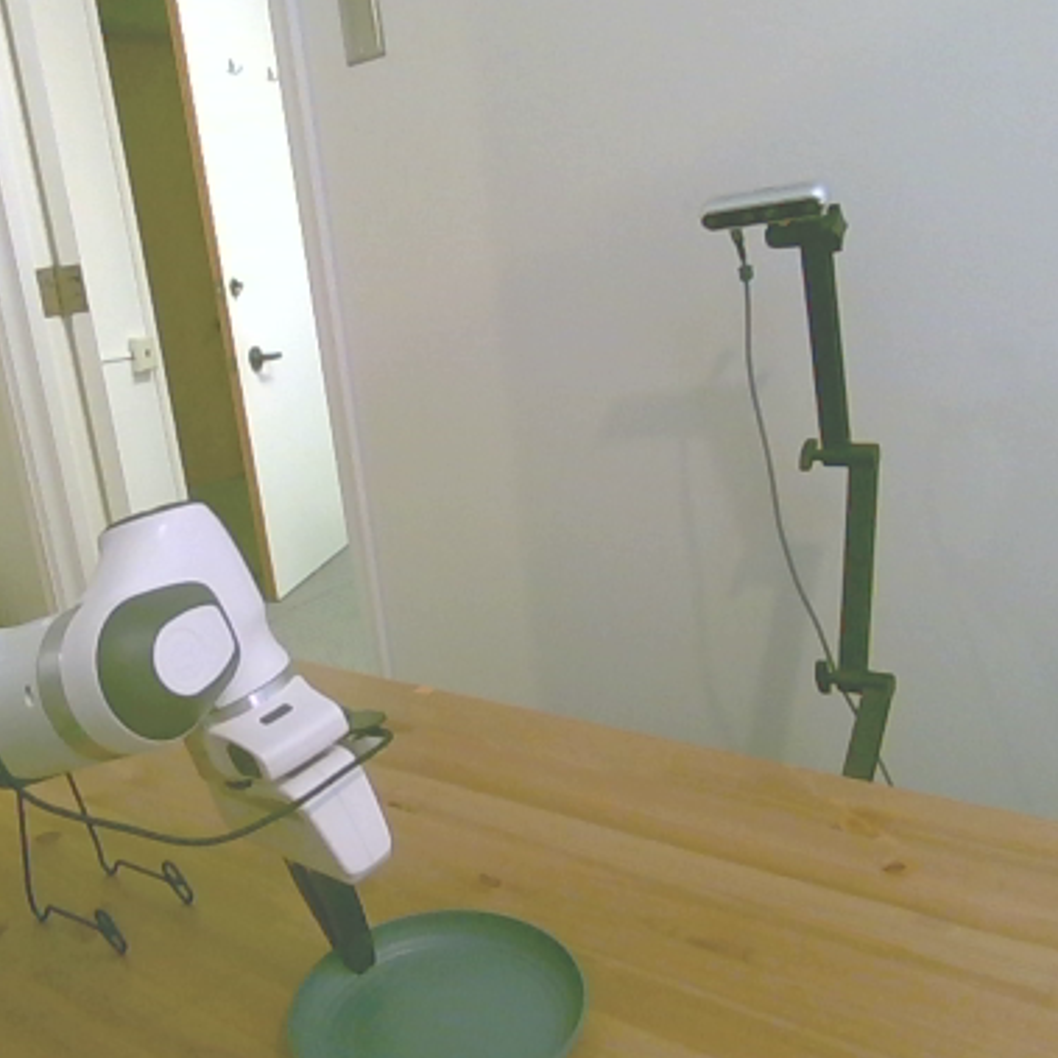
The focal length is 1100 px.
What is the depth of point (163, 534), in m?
0.679
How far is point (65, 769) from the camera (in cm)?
65.4
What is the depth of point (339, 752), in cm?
68.4
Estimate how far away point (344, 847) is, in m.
0.665
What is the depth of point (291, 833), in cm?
71.8
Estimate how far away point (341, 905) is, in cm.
75.1
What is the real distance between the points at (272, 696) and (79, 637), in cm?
14.2
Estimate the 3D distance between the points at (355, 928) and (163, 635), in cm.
27.7
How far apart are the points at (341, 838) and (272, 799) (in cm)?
8.2
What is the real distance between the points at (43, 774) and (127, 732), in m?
0.091
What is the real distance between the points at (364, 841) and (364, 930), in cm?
12.9
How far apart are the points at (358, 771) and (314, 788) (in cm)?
3.1
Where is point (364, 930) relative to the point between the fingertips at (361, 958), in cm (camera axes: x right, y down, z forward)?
0.2, -2.4, -1.1
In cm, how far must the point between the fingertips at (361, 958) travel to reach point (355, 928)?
3.2
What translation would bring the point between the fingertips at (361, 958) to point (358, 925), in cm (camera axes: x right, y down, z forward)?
-0.1, -2.9, -1.4
